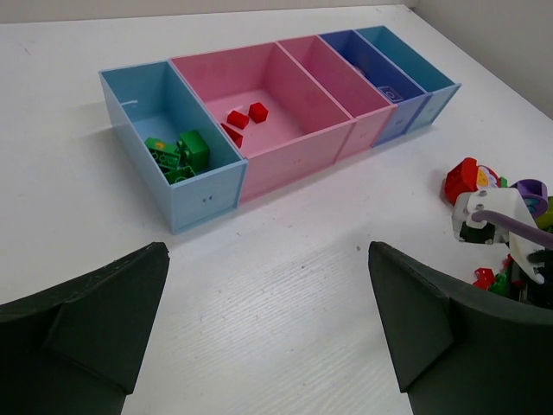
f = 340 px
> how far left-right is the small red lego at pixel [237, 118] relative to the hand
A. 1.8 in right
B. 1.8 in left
B
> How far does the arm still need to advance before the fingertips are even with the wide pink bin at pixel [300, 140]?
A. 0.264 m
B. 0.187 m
B
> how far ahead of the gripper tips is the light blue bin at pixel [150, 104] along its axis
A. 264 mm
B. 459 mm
A
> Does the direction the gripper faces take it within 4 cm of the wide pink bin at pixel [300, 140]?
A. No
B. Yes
A
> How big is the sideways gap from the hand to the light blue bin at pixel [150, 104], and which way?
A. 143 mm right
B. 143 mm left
B
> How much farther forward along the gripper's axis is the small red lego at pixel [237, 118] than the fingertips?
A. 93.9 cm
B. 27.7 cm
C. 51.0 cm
B
